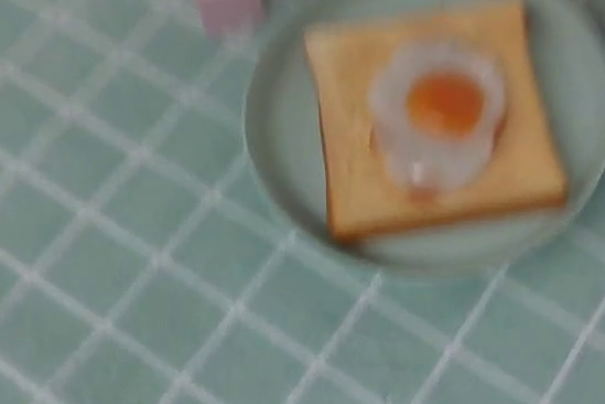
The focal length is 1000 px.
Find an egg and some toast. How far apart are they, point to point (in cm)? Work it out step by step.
Egg: pixel (438, 85), depth ~ 49.1 cm
Toast: pixel (521, 184), depth ~ 46.8 cm
Offset in the image plane ~ 6.2 cm
Depth offset = 49.1 - 46.8 = 2.3 cm
Distance = sqrt(offset in the image plane**2 + depth offset**2) = sqrt(6.2**2 + 2.3**2) = 6.6 cm
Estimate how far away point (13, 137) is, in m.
0.546
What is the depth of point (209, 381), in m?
0.469
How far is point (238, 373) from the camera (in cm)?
46.9
